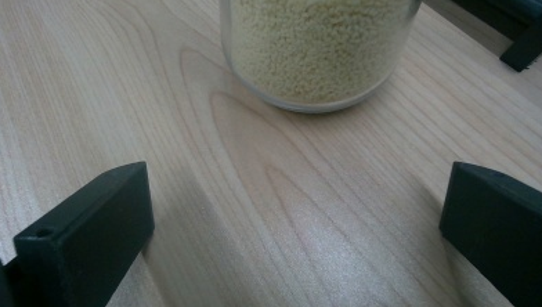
| closer: pixel (502, 22) or pixel (386, 170) | pixel (386, 170) |
| the grain jar at (318, 42) z-depth | 2.9 inches |
| pixel (167, 255) camera range | 3.2 inches |
